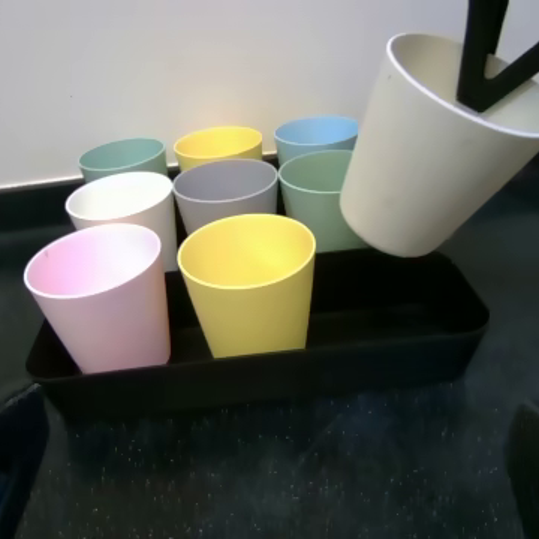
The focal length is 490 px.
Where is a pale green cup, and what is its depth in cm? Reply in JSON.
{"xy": [310, 172], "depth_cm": 36.8}
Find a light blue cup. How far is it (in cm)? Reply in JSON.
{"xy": [340, 129], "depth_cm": 42.1}
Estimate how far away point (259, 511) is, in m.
0.233
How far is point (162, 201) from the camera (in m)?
0.340
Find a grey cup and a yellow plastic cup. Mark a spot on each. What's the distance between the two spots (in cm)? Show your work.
Grey cup: pixel (226, 187), depth ≈ 38.0 cm
Yellow plastic cup: pixel (247, 255), depth ≈ 29.9 cm
Offset across the image ≈ 5.8 cm
Depth offset = 38.0 - 29.9 = 8.1 cm
Total distance = √(offset across the image² + depth offset²) = √(5.8² + 8.1²) = 10.0 cm
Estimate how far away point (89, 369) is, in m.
0.286
